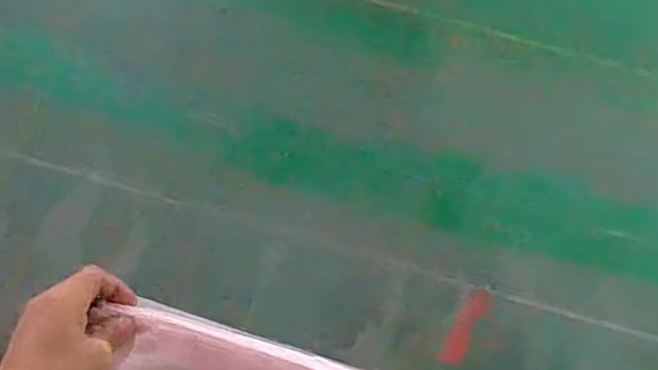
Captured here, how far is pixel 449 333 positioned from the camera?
66.7 cm

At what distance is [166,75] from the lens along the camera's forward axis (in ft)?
2.541

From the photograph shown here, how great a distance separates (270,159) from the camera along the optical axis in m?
0.743

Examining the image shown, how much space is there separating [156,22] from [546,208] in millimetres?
418

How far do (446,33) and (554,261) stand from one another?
0.895 feet

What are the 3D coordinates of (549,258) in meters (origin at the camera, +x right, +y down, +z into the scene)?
(0.188, 0.065, 0.715)

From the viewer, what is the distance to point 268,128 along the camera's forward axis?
76.3 cm

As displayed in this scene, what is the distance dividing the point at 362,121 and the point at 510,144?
137 mm

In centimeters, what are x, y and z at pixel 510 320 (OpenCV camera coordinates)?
(14.9, 11.5, 68.2)

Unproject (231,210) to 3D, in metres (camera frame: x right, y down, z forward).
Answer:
(-0.087, 0.023, 0.700)

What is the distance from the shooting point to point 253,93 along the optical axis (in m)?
0.780

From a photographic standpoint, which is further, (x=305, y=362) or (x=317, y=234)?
(x=317, y=234)

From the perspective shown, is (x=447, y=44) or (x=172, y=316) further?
(x=447, y=44)

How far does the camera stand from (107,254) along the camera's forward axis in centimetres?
64.1

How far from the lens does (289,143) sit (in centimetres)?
75.8

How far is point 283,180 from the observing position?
0.732 m

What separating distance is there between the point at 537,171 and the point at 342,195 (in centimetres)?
17.7

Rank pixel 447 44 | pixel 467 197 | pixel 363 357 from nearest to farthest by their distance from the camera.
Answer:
1. pixel 363 357
2. pixel 467 197
3. pixel 447 44

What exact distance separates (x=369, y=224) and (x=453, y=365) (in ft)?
0.471

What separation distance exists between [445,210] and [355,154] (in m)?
0.098

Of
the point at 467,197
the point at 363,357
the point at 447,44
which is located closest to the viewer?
the point at 363,357

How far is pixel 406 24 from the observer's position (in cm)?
85.8

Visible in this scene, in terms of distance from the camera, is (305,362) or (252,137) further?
(252,137)
